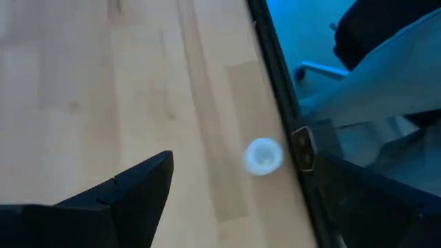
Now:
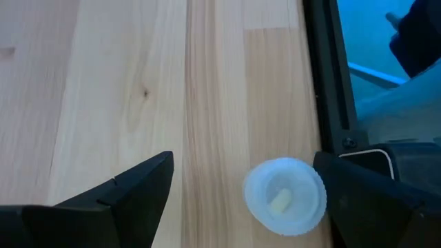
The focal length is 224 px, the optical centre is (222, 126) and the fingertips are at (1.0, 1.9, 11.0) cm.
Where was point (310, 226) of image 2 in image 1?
[277, 166]
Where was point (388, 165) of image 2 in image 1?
[309, 133]
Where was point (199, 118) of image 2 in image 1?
[208, 126]
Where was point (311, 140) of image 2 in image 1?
[276, 126]
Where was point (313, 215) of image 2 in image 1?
[278, 161]
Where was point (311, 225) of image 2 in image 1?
[277, 165]
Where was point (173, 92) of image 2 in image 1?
[188, 113]
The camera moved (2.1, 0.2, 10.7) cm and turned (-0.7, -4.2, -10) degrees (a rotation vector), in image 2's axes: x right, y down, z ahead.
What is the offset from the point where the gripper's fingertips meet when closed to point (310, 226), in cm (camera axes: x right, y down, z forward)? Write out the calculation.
Match in image 1: (277, 166)
Lens distortion: small
Corrected for the turn = (277, 166) rotated by (0.7, 4.2, 10) degrees = (287, 174)
Parallax in y = 174 - 226 = -52 px
Pixels from centre = 174 - 126 = 48 px
Depth = (focal length · move down - pixels from centre · move ahead) / parallax = (224 · 0.2 - 48 · 10.7) / (-52) = (44.8 - 513.6) / (-52) = -468.8 / (-52) = 9.0 cm
Right of the camera = (x - centre x) · depth / focal length = (310 - 222) · 9.0 / 224 = 3.5 cm
Down from the camera = (y - centre y) · depth / focal length = (226 - 126) · 9.0 / 224 = 4.0 cm
Offset = (right, down, depth) - fingertips = (3.5, 4.0, 9.0) - (1.0, 1.9, 11.0) = (2.5, 2.1, -2.0) cm
If I closed now, would that point be between the fingertips? maybe
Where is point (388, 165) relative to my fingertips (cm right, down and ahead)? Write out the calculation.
Match in image 1: (309, 133)
Lens distortion: small
Corrected for the turn = (309, 133) rotated by (0.7, 4.2, 10) degrees = (326, 147)
Parallax in x = 326 - 388 = -62 px
Pixels from centre = 326 - 222 = 104 px
Depth = (focal length · move right - pixels from centre · move ahead) / parallax = (224 · 2.1 - 104 · 10.7) / (-62) = (470.4 - 1112.8) / (-62) = -642.4 / (-62) = 10.4 cm
Right of the camera ≈ 7.9 cm
Down from the camera ≈ 1.8 cm
Offset = (right, down, depth) - fingertips = (7.9, 1.8, 10.4) - (1.0, 1.9, 11.0) = (6.9, -0.1, -0.6) cm
If I closed now, would that point be between the fingertips? no
